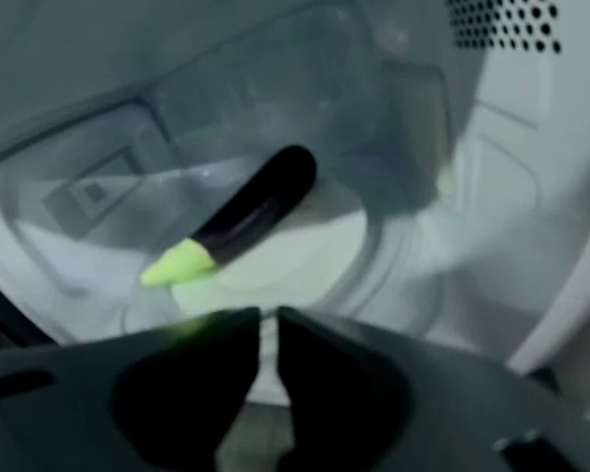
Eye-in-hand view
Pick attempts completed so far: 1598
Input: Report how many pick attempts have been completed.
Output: 1598 pick attempts
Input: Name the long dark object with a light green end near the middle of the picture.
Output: An eggplant, possibly a toy
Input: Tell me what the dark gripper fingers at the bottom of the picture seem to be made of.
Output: They seem to be made of dark plastic or rubber.
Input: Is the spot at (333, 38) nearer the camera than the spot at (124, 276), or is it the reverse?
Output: The spot at (333, 38).
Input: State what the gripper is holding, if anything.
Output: Nothing
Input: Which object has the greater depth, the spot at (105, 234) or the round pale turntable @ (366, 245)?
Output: The spot at (105, 234).
